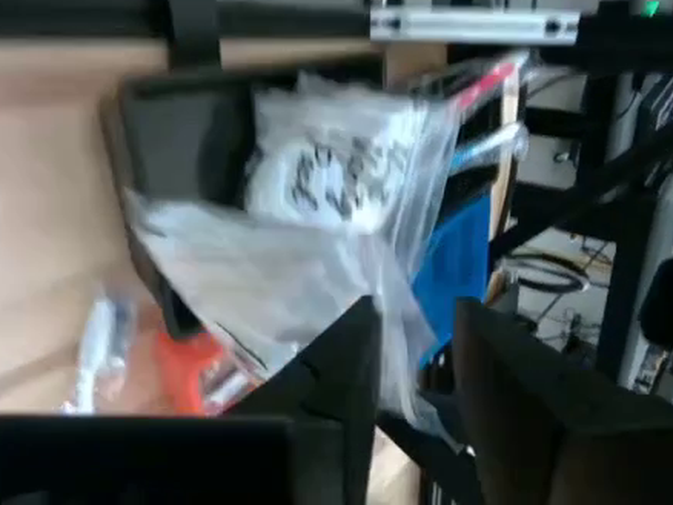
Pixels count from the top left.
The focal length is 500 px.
Operator here: in the gripper camera, should I jog up or down to aim at the black tray seen at column 172, row 123?
a) down b) up

b

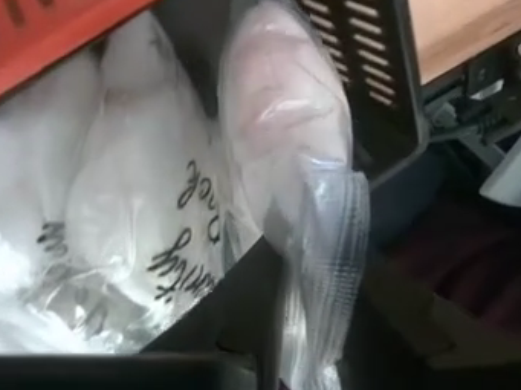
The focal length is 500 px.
Operator here: in the gripper camera, should I jog up or down to aim at the black tray seen at column 361, row 26?
a) up b) down

a

